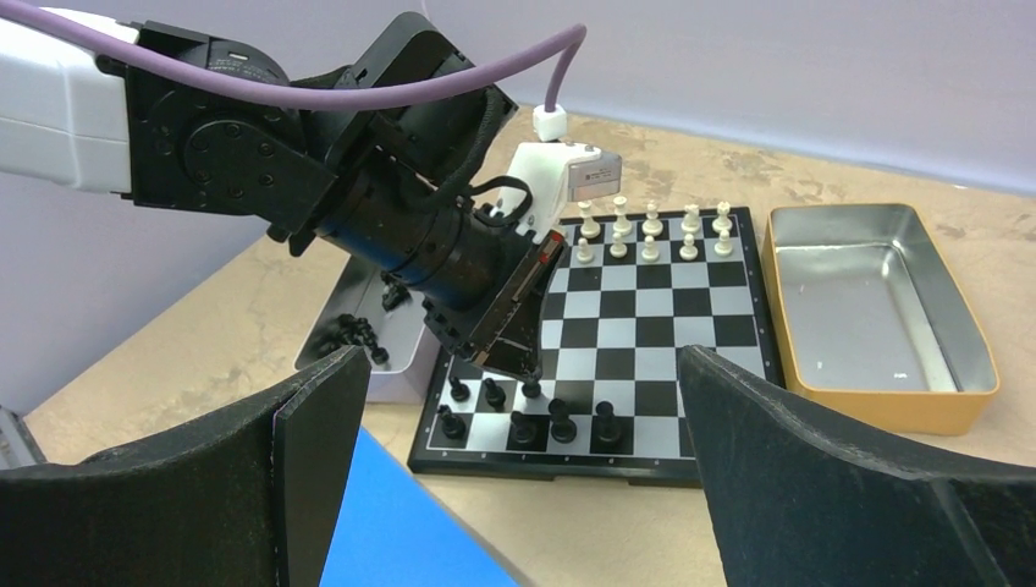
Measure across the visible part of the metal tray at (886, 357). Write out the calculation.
True span ≈ 13.0 cm
Opposite edges: (778, 339), (965, 301)
Apparent span = √((965 − 778)² + (339 − 301)²) = 191 px
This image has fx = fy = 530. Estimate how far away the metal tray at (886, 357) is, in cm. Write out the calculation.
Depth = focal length × true span / apparent span = 530 × 13.0 / 191 = 36.1 cm
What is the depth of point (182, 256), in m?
0.656
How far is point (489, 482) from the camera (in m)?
0.400
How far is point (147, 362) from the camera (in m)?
0.578
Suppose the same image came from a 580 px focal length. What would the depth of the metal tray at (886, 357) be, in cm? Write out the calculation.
Depth = focal length × true span / apparent span = 580 × 13.0 / 191 = 39.5 cm
